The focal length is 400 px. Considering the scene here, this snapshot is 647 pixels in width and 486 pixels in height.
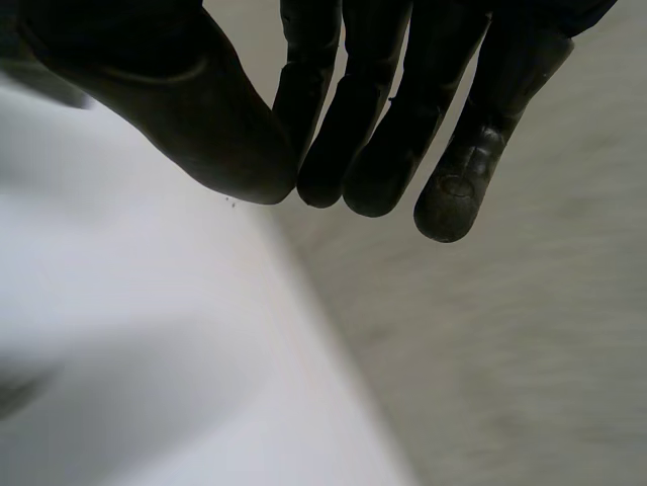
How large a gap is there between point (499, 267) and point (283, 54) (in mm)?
495

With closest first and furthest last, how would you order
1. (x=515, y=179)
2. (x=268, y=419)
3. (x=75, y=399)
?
(x=75, y=399) < (x=268, y=419) < (x=515, y=179)

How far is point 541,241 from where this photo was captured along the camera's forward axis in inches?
20.32

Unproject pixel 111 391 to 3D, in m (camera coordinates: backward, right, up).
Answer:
(-0.293, -0.154, -0.112)

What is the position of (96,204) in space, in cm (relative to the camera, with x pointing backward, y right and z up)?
(-40.2, -22.7, 3.6)

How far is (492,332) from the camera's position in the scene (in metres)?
0.531

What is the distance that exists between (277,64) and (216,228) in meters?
0.324

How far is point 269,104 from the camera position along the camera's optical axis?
687 mm

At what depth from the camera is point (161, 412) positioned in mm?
314

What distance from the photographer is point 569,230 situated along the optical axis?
505 mm

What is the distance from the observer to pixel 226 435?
351 millimetres

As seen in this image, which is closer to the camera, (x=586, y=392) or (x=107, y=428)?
(x=107, y=428)

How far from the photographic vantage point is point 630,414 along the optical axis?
18.47 inches

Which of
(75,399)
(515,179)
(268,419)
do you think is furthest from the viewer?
(515,179)

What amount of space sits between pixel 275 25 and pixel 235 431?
0.645 meters

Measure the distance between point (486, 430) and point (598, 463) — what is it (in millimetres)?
126

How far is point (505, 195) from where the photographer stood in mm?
536

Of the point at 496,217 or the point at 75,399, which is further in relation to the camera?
the point at 496,217

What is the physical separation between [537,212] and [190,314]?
44.8 centimetres

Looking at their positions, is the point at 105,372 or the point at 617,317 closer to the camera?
the point at 105,372

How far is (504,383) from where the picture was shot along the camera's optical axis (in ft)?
1.710

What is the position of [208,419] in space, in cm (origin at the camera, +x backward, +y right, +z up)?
(-34.7, -9.7, -15.7)

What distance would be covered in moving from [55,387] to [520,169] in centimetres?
55.5
